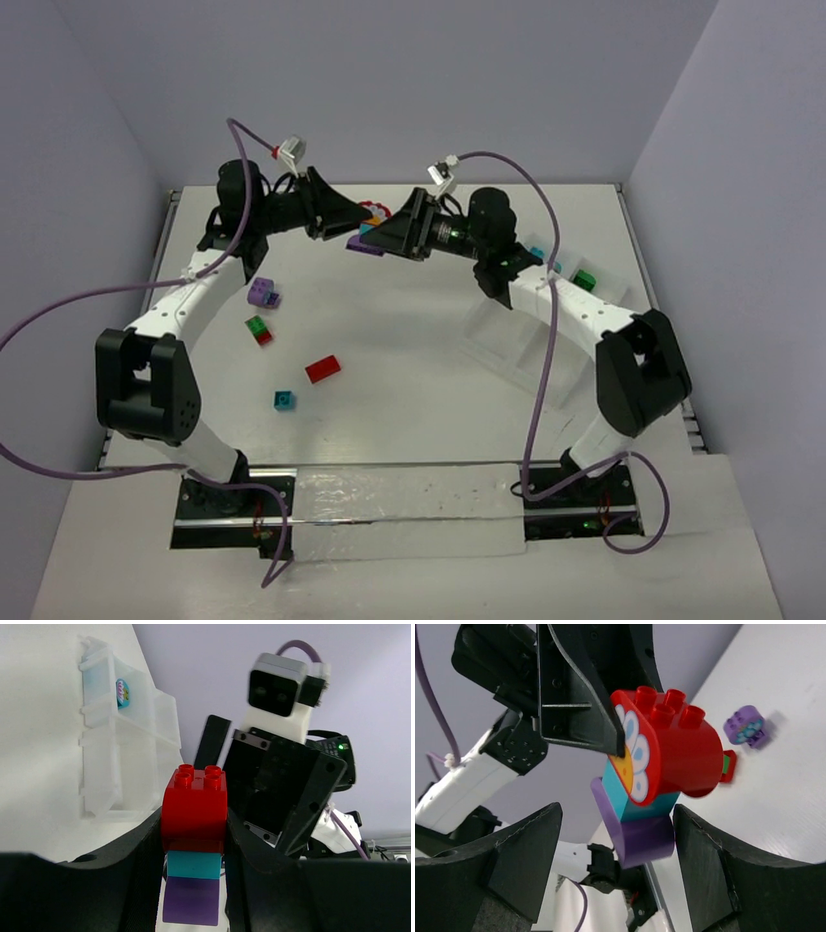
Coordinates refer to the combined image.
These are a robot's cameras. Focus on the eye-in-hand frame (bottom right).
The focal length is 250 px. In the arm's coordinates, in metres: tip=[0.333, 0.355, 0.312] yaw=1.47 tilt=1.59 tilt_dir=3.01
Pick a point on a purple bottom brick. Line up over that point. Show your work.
Purple bottom brick: pixel (646, 842)
Spot straight below the gripper: (616, 808)
Gap right in the picture ≈ 0.016 m
Gap up in the picture ≈ -0.027 m
Picture right, in the arm's axes = (cos(yaw), sin(yaw)) = (cos(1.47), sin(1.47)) = (0.101, 0.995)
Picture up, in the arm's axes = (-sin(yaw), cos(yaw)) = (-0.995, 0.101)
Move = gap right * picture right + gap up * picture up = 0.016 * (0.101, 0.995) + (-0.027) * (-0.995, 0.101) = (0.028, 0.013) m
Goal = tip + move = (0.333, 0.355) + (0.028, 0.013) = (0.361, 0.368) m
Length of the move = sqrt(0.028^2 + 0.013^2) = 0.031 m
Lined up before the move (within 0.02 m)? 0.031 >= 0.02, so no
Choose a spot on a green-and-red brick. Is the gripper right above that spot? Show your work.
Green-and-red brick: pixel (728, 765)
Spot straight below the gripper: (616, 808)
Gap right in the picture ≈ -0.067 m (measured parallel to the ground, though from here the point appears right of the landing spot)
Gap up in the picture ≈ 0.231 m
Picture right, in the arm's axes = (cos(yaw), sin(yaw)) = (cos(1.47), sin(1.47)) = (0.101, 0.995)
Picture up, in the arm's axes = (-sin(yaw), cos(yaw)) = (-0.995, 0.101)
Move = gap right * picture right + gap up * picture up = -0.067 * (0.101, 0.995) + 0.231 * (-0.995, 0.101) = (-0.237, -0.043) m
Goal = tip + move = (0.333, 0.355) + (-0.237, -0.043) = (0.096, 0.312) m
Length of the move = sqrt((-0.237)^2 + (-0.043)^2) = 0.241 m
Lined up (within 0.02 m)? 0.241 >= 0.02, so no
